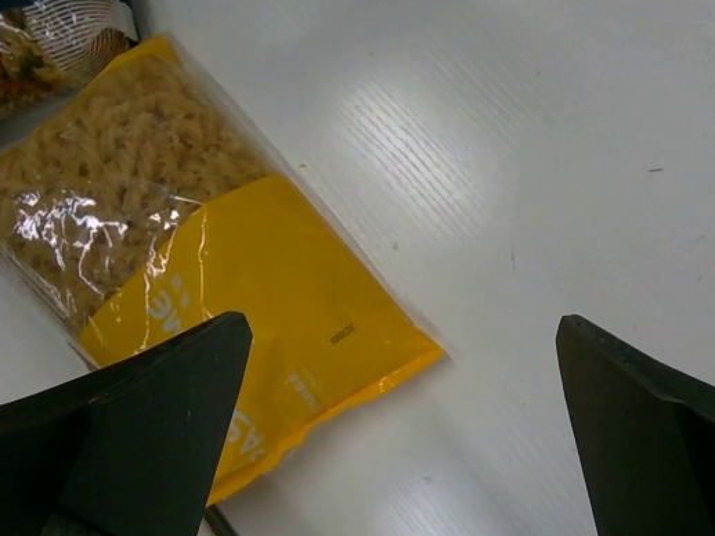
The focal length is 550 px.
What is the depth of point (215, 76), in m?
0.36
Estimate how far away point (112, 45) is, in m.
0.34
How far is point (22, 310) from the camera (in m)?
0.36
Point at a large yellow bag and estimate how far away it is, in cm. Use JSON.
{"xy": [150, 225], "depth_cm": 30.2}
